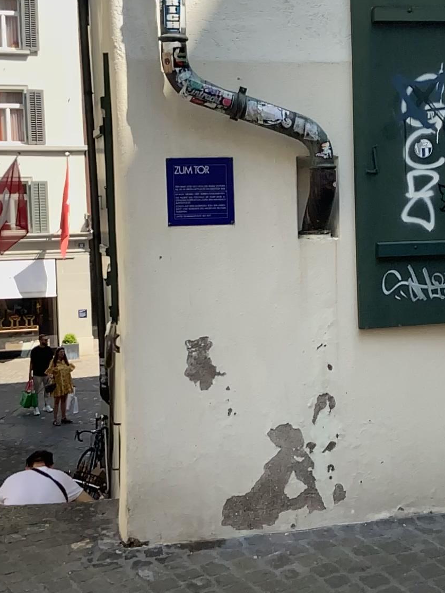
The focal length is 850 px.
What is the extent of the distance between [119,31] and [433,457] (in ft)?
7.54

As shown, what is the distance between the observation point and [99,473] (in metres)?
4.77

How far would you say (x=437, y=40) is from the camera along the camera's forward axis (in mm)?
3575

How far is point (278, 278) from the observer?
142 inches

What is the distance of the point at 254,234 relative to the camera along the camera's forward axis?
3.57m

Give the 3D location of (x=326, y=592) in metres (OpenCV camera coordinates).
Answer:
(0.38, 1.09, 3.18)

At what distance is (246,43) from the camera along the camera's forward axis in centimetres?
347

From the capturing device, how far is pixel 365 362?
3.71 meters

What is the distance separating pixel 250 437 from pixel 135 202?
1.10 meters

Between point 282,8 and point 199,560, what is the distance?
2.28 metres

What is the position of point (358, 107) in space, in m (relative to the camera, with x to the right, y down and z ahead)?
(0.58, -0.81, 3.56)

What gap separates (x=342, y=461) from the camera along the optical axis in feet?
12.3

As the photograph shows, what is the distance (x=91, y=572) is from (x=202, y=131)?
70.9 inches

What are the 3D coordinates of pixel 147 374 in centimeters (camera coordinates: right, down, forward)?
(-31, 32, 355)

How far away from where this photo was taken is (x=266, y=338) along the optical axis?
3.61 m

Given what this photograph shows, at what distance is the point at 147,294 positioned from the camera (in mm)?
3516
